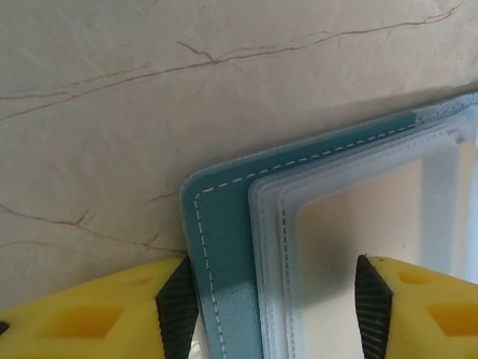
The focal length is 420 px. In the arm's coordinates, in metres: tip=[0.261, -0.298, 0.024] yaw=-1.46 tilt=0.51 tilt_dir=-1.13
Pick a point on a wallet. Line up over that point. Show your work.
Wallet: at (219, 288)
Spot straight below the gripper: (275, 278)
Error right in the image: about -0.012 m
Error up in the image: about -0.001 m
Image right, in the arm's axes = (cos(yaw), sin(yaw)) = (cos(-1.46), sin(-1.46)) = (0.111, -0.994)
Image up, in the arm's axes = (-sin(yaw), cos(yaw)) = (0.994, 0.111)
Move = error right * image right + error up * image up = -0.012 * (0.111, -0.994) + (-0.001) * (0.994, 0.111) = (-0.002, 0.012) m
Target = tip + move = (0.261, -0.298) + (-0.002, 0.012) = (0.259, -0.286) m
Distance to move = sqrt((-0.002)^2 + 0.012^2) = 0.012 m
Lined up to begin with (within 0.02 m)? 0.012 < 0.02, so yes
